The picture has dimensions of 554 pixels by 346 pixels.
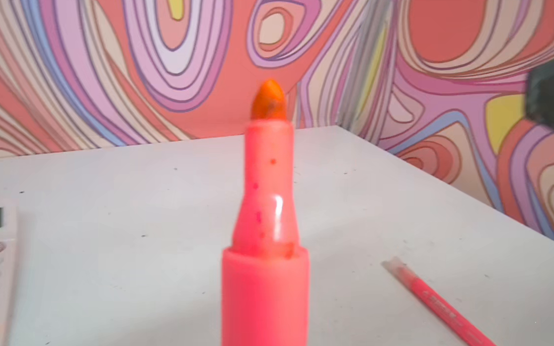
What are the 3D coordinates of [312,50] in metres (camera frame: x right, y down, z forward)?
(0.074, -0.241, 0.750)

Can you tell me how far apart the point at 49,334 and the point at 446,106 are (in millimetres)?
736

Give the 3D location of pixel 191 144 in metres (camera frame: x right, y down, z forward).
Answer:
(-0.151, -0.044, 0.583)

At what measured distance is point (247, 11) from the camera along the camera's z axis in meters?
0.621

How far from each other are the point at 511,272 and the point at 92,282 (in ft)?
1.617

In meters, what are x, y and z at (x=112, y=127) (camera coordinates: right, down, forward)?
(-0.271, -0.067, 0.544)

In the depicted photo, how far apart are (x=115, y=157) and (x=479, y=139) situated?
64.9 centimetres

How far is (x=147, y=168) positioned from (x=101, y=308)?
249mm

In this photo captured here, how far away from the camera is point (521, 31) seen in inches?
23.80

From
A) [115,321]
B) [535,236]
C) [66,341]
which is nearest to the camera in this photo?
[66,341]

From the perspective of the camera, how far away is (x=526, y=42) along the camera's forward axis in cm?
59.9

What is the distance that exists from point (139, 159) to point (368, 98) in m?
0.575

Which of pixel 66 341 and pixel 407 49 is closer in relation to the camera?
pixel 66 341

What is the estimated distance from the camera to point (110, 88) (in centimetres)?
52.3

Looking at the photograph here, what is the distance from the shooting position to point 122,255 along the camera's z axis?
1.045 ft

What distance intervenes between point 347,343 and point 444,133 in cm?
55.5

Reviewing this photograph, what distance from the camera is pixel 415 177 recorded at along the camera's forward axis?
64.7 cm

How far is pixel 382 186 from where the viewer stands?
0.583 m

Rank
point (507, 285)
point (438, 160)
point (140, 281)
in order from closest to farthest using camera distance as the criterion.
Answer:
1. point (140, 281)
2. point (507, 285)
3. point (438, 160)

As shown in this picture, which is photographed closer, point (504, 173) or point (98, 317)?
point (98, 317)

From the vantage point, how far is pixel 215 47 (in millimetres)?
609

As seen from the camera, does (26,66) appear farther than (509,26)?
No

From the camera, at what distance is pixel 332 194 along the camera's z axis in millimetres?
520
